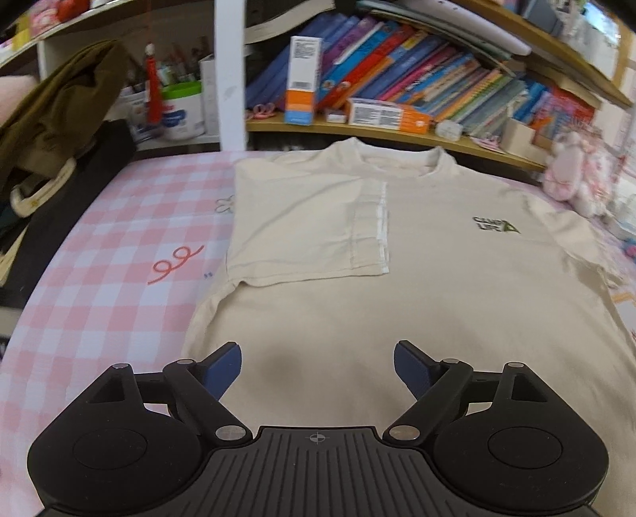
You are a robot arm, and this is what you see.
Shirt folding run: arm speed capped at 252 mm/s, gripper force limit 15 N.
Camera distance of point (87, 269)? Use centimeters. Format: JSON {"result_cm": 23.4}
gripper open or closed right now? Open, jaws wide apart
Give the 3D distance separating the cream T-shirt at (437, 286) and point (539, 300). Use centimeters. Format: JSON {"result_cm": 12.9}
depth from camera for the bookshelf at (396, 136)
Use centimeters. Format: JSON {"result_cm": 45.4}
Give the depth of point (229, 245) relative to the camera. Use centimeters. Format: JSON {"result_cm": 25.4}
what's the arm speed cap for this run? 252 mm/s
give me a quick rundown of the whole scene A cream short-sleeved shirt is spread on a table with one side folded inward. Behind it are shelves holding a row of colorful books, small boxes and other odds and ends. A black gripper with two jaws shows at the bottom of the frame, and dark and olive fabric items sit at the left.
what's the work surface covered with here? A pink and white checked cover with small doodle-like prints.
